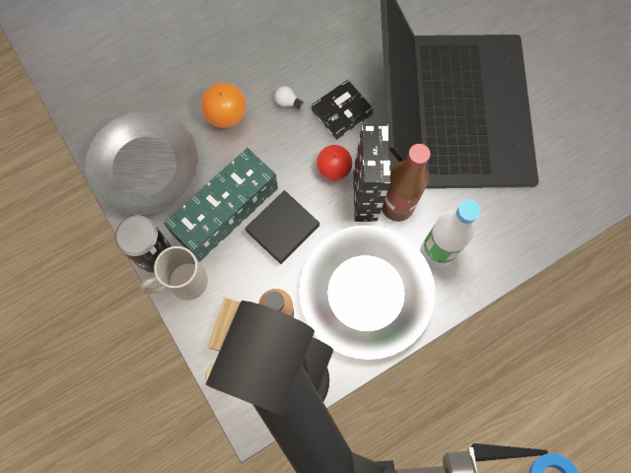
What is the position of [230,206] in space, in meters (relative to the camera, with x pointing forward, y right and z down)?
(1.046, -0.141, -0.050)

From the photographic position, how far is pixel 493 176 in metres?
1.130

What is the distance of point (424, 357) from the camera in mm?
1723

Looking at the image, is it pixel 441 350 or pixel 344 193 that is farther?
pixel 441 350

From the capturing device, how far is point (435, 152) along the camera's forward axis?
1140 mm

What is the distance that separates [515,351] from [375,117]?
88.7 cm

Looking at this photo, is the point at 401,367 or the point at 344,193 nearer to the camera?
the point at 344,193

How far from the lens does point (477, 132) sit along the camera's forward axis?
1.153 m

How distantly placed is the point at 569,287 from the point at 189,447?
1.129 meters

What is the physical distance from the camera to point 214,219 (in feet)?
3.412

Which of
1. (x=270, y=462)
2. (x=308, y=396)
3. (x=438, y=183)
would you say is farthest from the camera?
(x=270, y=462)

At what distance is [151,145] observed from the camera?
1.148 meters

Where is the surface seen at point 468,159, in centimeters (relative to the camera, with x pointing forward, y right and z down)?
(113.7, 27.6, -13.9)

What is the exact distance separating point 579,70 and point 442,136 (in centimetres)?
30.8

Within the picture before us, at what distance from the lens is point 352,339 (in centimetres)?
104.8

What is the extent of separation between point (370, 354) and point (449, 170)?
359mm

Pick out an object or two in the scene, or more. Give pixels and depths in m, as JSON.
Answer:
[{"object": "box", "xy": [371, 171], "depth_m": 0.936}]

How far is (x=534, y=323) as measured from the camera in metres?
1.751
